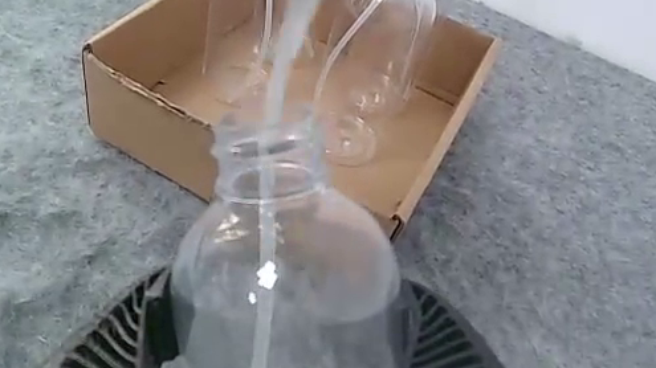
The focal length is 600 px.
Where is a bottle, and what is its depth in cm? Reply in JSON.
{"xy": [293, 346], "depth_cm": 11.2}
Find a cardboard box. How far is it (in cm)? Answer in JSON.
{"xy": [151, 105], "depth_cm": 26.5}
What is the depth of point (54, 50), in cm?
34.0
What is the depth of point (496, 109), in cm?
38.2
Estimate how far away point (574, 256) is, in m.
0.302
